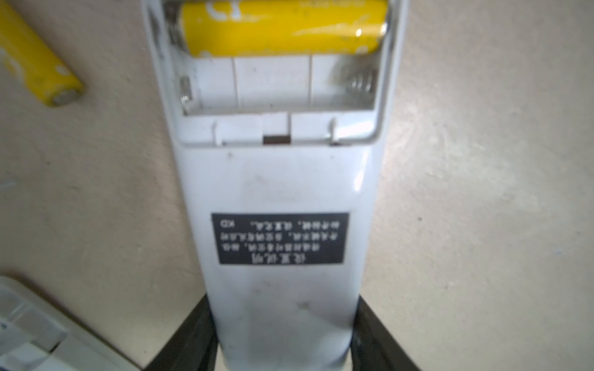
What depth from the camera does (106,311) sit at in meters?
0.094

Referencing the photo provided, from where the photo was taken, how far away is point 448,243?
8.8 cm

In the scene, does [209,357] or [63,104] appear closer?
[63,104]

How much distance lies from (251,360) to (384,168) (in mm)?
82

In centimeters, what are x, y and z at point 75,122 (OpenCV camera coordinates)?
(-6.7, -1.8, 6.0)

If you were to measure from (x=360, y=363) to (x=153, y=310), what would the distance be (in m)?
0.090

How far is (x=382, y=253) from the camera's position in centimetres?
8.8

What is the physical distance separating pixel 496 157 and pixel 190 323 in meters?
0.114

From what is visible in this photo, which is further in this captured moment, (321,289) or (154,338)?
(154,338)

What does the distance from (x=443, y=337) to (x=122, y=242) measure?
152 millimetres

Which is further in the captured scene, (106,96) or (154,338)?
(154,338)

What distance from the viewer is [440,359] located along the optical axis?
122mm

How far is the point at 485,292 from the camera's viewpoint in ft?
0.332

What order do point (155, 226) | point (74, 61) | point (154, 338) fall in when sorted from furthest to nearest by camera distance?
point (154, 338) → point (155, 226) → point (74, 61)

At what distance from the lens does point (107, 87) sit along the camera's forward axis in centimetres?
5.7

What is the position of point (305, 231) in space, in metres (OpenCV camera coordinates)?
(0.002, 0.012, 0.059)

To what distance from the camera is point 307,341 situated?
7.9 cm

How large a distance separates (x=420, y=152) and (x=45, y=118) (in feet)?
0.379

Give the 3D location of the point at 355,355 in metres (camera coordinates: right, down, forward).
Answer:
(0.022, 0.061, 0.086)

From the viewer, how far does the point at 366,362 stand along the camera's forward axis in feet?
0.253

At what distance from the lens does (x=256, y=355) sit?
0.267 feet

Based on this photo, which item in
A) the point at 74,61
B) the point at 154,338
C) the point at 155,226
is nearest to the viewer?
the point at 74,61

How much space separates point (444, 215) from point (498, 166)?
0.021m
